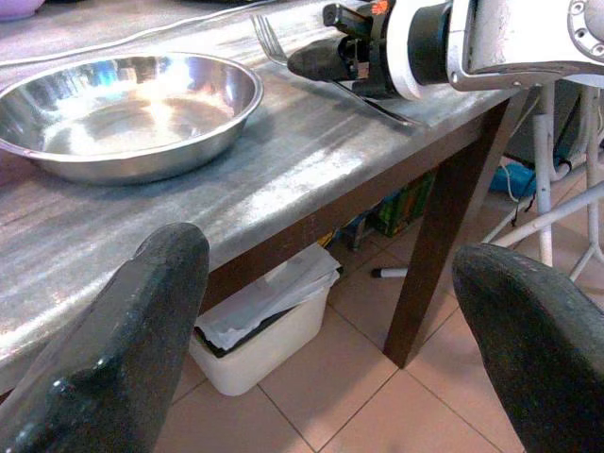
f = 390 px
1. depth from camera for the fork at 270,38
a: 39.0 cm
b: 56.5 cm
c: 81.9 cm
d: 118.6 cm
a
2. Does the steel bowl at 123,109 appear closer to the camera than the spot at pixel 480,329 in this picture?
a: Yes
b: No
b
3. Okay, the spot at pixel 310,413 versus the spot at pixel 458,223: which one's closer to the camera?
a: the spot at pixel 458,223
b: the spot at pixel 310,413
a
